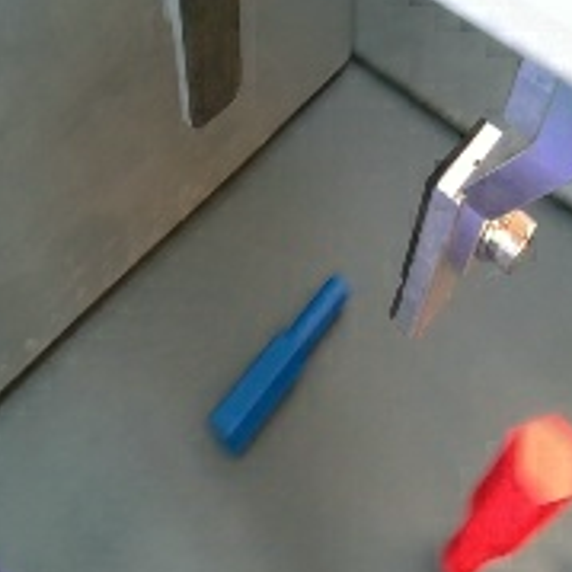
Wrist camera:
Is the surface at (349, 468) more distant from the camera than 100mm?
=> yep
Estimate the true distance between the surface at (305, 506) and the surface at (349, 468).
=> 28mm
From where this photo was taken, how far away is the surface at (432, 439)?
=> 272mm
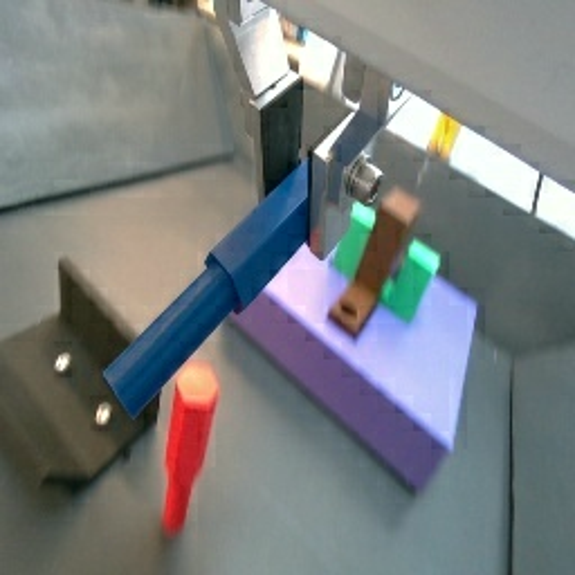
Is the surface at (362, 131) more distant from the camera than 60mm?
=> yep
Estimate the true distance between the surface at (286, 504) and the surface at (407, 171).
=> 429mm
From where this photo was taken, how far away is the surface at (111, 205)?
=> 449mm
